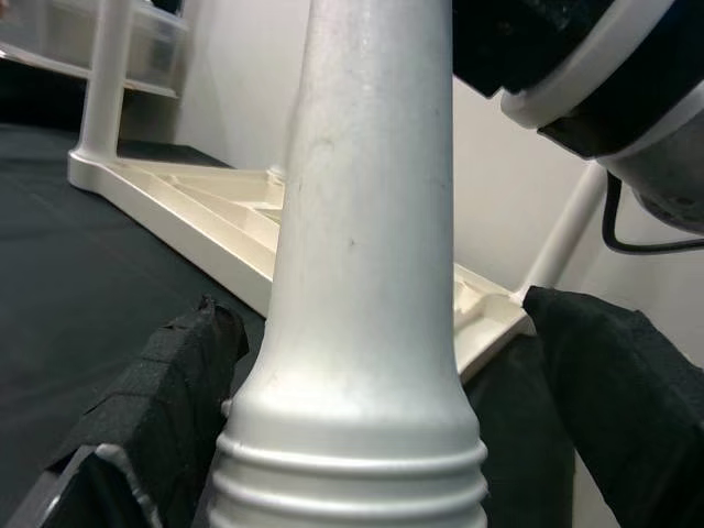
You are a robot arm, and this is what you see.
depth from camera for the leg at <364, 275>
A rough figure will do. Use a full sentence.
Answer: The leg at <364, 275> sits 8 centimetres from the camera.
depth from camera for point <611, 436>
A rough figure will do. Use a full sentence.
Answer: Point <611, 436> sits 8 centimetres from the camera.
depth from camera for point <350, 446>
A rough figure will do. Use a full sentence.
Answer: Point <350, 446> sits 6 centimetres from the camera.
